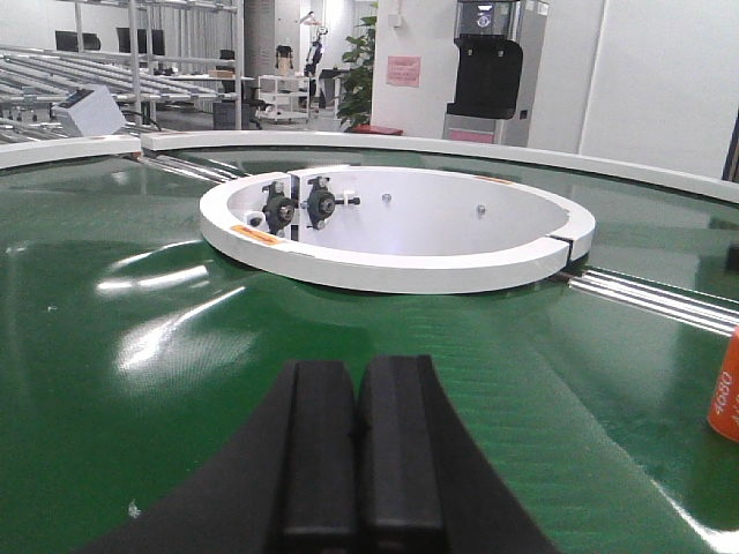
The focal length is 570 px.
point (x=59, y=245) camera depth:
71.4 centimetres
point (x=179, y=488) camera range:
8.5 centimetres
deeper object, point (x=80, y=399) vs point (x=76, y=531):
point (x=80, y=399)
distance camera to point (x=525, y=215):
101.8 centimetres
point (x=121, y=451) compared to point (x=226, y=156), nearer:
point (x=121, y=451)
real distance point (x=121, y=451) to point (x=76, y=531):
6.4 centimetres
